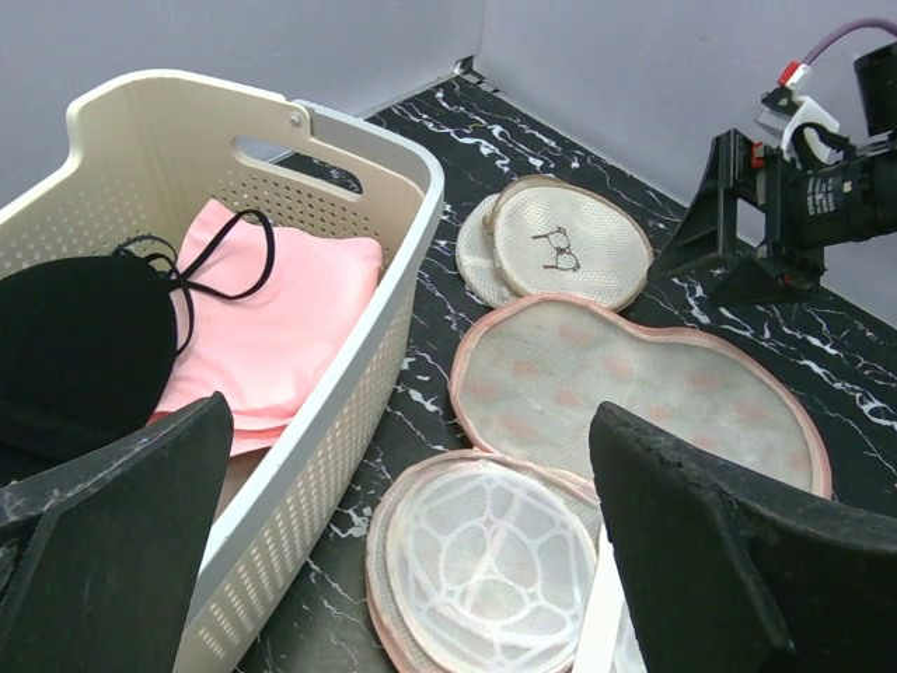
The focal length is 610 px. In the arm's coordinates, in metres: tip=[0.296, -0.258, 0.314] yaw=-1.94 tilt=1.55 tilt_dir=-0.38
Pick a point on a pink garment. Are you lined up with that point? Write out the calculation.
Pink garment: pixel (266, 340)
Where the gripper would land if lowered vertically: (369, 666)
Offset right in the image ≈ -0.075 m
Offset up in the image ≈ 0.157 m
Image right, in the arm's axes = (cos(yaw), sin(yaw)) = (cos(-1.94), sin(-1.94)) = (-0.361, -0.933)
Image up, in the arm's axes = (-sin(yaw), cos(yaw)) = (0.933, -0.361)
Move = offset right · image right + offset up · image up = -0.075 · (-0.361, -0.933) + 0.157 · (0.933, -0.361) = (0.174, 0.013) m
Goal = tip + move = (0.296, -0.258) + (0.174, 0.013) = (0.470, -0.245) m
Distance to move = √(0.174² + 0.013²) = 0.174 m
Lined up (within 0.02 m)? 0.174 ≥ 0.02, so no
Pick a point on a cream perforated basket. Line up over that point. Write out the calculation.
Cream perforated basket: pixel (160, 125)
Where the gripper would land if lowered vertically: (369, 666)
Offset right in the image ≈ -0.180 m
Offset up in the image ≈ 0.335 m
Image right, in the arm's axes = (cos(yaw), sin(yaw)) = (cos(-1.94), sin(-1.94)) = (-0.361, -0.933)
Image up, in the arm's axes = (-sin(yaw), cos(yaw)) = (0.933, -0.361)
Move = offset right · image right + offset up · image up = -0.180 · (-0.361, -0.933) + 0.335 · (0.933, -0.361) = (0.378, 0.047) m
Goal = tip + move = (0.296, -0.258) + (0.378, 0.047) = (0.674, -0.211) m
Distance to move = √(0.378² + 0.047²) = 0.381 m
Lined up before the move (within 0.02 m)? 0.381 ≥ 0.02, so no
